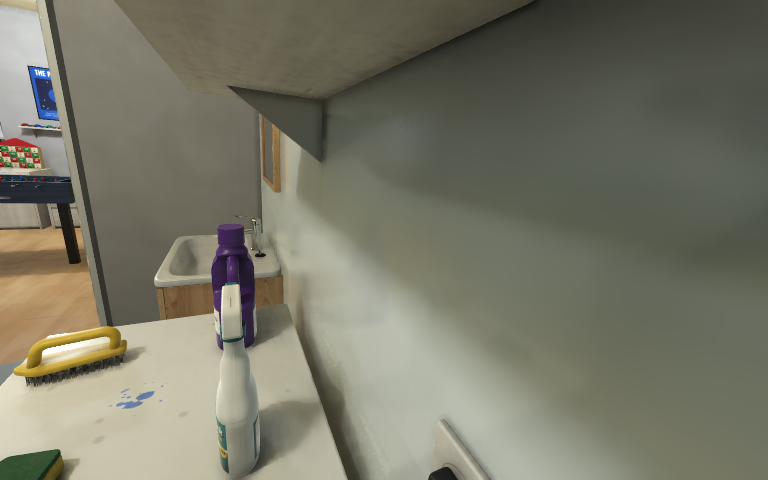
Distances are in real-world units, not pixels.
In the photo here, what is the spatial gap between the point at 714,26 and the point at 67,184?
421.5cm

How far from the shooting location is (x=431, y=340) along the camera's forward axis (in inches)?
11.72

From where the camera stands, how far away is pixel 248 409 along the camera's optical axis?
429mm

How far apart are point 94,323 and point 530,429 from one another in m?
2.969

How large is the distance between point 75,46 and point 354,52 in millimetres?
2093

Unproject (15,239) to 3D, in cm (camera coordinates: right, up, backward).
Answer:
(-442.4, 0.6, -362.1)

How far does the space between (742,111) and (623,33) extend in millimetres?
62

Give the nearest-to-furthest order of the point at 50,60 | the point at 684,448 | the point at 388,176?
the point at 684,448, the point at 388,176, the point at 50,60

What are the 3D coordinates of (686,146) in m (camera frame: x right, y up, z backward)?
(0.124, 0.038, -0.124)

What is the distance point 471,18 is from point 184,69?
0.420 meters

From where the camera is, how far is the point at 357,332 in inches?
19.19

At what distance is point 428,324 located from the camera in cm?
30.1

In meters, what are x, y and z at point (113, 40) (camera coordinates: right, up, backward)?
(-1.400, 1.033, -1.561)

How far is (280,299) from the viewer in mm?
1270

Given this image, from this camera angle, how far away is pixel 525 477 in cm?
20.4

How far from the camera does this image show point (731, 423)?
116mm

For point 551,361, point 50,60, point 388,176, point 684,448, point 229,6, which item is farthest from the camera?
point 50,60

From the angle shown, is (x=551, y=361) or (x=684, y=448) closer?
(x=684, y=448)

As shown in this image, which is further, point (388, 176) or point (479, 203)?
point (388, 176)

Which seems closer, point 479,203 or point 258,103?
point 479,203

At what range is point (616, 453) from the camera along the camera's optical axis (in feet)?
0.502

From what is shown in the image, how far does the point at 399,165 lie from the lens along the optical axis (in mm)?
338

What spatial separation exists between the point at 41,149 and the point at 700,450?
257.93 inches
